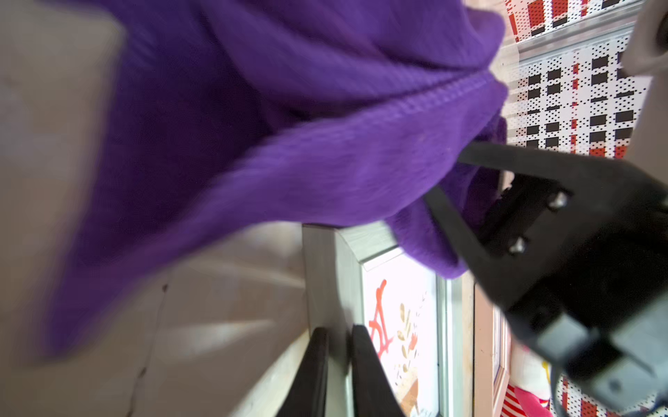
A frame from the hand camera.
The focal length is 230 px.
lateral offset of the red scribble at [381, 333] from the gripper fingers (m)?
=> right: 0.027 m
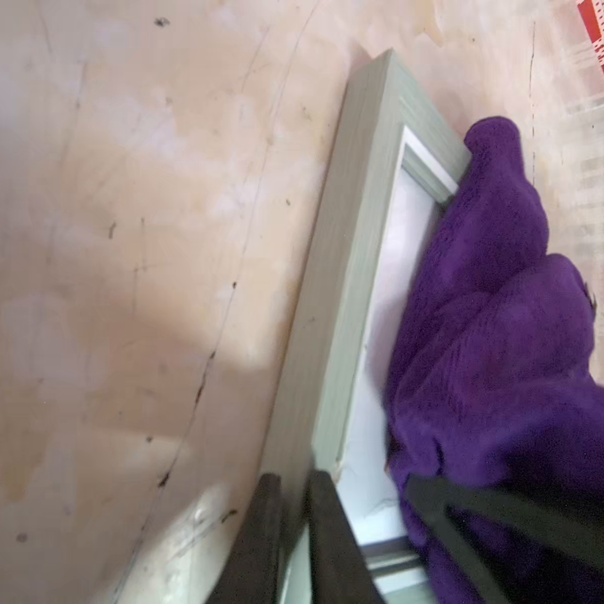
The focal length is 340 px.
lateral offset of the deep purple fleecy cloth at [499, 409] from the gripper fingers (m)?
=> right: 0.068 m
